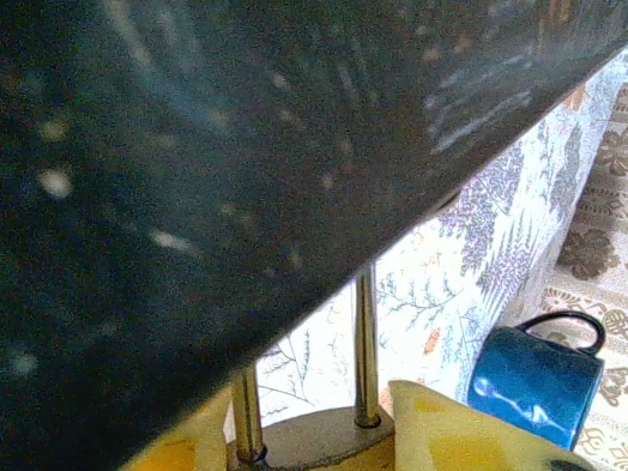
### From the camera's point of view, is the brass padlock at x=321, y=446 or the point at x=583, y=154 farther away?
point at x=583, y=154

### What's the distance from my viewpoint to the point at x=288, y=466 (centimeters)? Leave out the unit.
7.4

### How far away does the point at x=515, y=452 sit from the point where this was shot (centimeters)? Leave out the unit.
6.5

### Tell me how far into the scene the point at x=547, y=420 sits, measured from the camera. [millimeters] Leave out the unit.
354

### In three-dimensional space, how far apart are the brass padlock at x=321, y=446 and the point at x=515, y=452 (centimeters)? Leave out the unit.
3.1

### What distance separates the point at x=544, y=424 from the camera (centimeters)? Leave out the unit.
35.6

